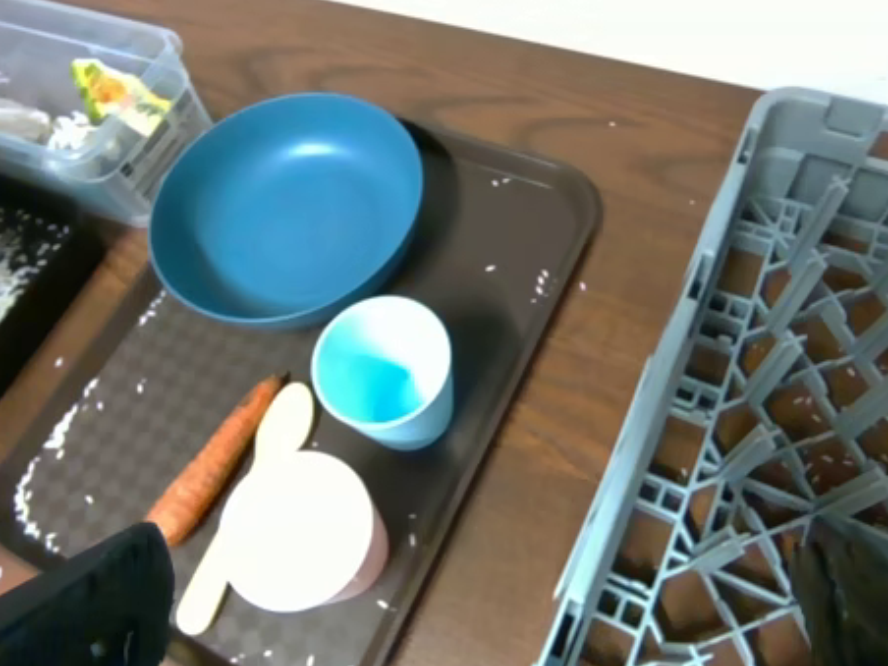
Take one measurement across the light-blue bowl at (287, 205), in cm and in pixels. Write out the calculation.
True size: about 19.4 cm
Opposite edges: (154, 211), (417, 211)
Size in pixels = 417 - 154 = 263 px
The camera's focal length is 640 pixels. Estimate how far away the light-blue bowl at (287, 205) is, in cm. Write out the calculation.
Depth = focal length * true size / size in pixels = 640 * 19.4 / 263 = 47.2 cm
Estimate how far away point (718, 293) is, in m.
0.41
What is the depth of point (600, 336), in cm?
42.9
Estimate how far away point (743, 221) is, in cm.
43.5
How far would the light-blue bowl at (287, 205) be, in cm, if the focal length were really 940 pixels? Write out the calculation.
Depth = focal length * true size / size in pixels = 940 * 19.4 / 263 = 69.3 cm
